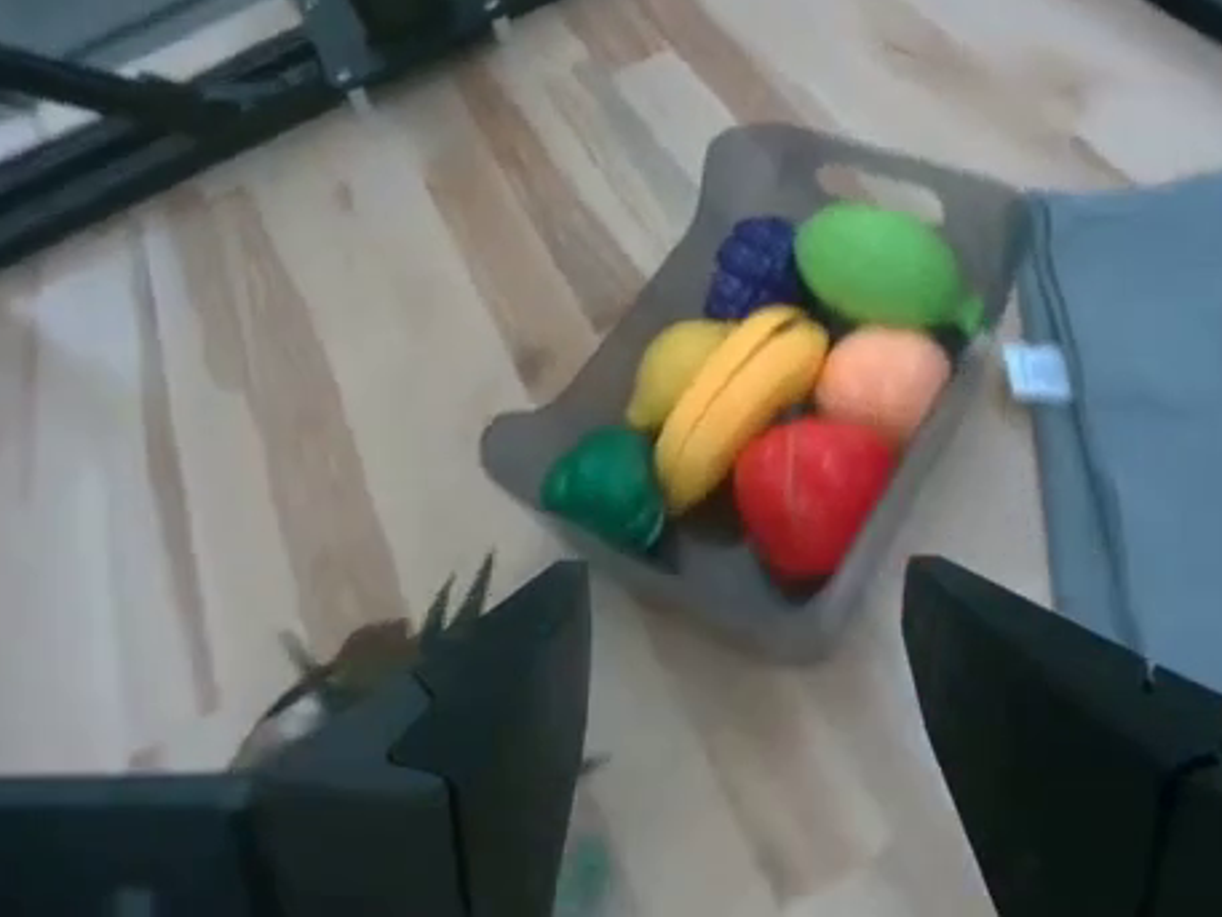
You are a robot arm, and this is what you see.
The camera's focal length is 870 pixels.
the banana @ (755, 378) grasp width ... 3.2 cm
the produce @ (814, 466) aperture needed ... 5.0 cm
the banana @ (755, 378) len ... 8.6 cm
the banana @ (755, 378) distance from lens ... 33.3 cm
